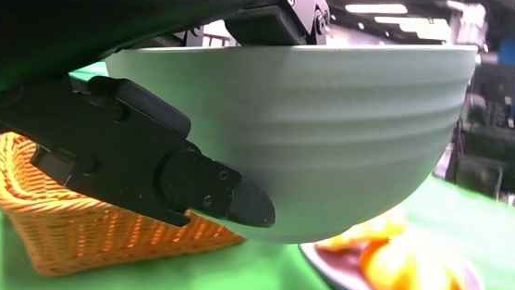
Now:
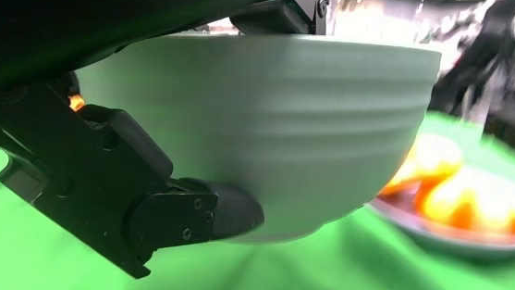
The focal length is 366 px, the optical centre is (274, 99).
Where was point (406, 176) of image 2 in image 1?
[355, 235]
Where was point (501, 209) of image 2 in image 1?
[440, 276]
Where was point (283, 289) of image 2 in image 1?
out of view
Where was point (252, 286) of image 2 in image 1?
out of view
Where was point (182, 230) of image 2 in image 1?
on the gripper
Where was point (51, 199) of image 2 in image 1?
on the gripper
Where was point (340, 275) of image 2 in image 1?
out of view
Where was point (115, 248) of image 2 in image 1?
on the gripper
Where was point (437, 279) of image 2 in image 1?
out of view
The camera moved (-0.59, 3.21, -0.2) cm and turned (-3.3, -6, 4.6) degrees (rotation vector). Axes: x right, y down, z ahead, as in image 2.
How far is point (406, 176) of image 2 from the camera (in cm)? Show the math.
In image 1: (355, 235)
Lens distortion: small
Corrected for the turn = (355, 235) rotated by (3.3, 6, -4.6) degrees = (404, 207)
Parallax in y = 207 - 176 = 31 px
Pixels from centre = 207 - 99 = 108 px
Depth = (focal length * move down - pixels from centre * move ahead) / parallax = (366 * 3.21 - 108 * (-0.2)) / 31 = (1174.86 - (-21.6)) / 31 = 1196.46 / 31 = 38.6 cm
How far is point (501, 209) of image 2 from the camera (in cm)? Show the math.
In image 1: (440, 276)
Lens distortion: small
Corrected for the turn = (440, 276) rotated by (3.3, 6, -4.6) degrees = (497, 244)
Parallax in y = 244 - 209 = 35 px
Pixels from centre = 244 - 99 = 145 px
Depth = (focal length * move down - pixels from centre * move ahead) / parallax = (366 * 3.21 - 145 * (-0.2)) / 35 = (1174.86 - (-29)) / 35 = 1203.86 / 35 = 34.4 cm
